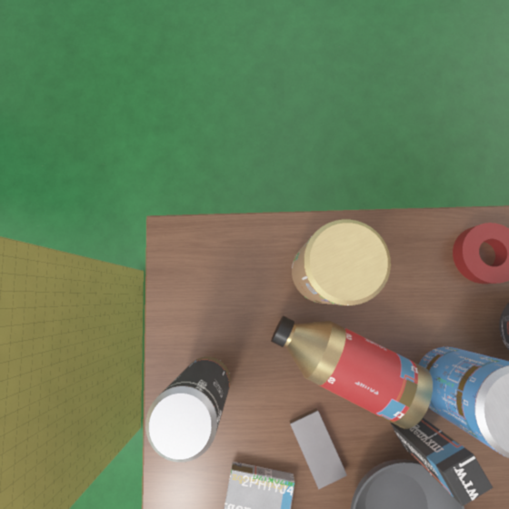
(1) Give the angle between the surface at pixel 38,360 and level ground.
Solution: About 90°
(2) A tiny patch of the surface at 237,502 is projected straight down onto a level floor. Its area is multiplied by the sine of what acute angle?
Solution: About 90°
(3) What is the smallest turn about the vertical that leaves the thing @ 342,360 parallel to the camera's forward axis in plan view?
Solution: About 61°
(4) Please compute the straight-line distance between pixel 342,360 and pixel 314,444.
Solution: About 11 cm
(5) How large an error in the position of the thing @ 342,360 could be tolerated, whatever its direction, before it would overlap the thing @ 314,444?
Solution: About 3 cm
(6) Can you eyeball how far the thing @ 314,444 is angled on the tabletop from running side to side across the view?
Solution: About 66°
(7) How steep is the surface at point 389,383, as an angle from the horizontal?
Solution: About 6°
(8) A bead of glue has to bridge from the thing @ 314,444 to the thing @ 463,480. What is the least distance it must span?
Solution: About 7 cm
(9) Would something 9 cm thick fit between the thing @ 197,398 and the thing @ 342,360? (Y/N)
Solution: N
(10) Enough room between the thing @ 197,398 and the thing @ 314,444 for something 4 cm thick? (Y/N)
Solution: Y
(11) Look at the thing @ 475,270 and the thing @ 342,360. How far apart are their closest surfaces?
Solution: About 12 cm
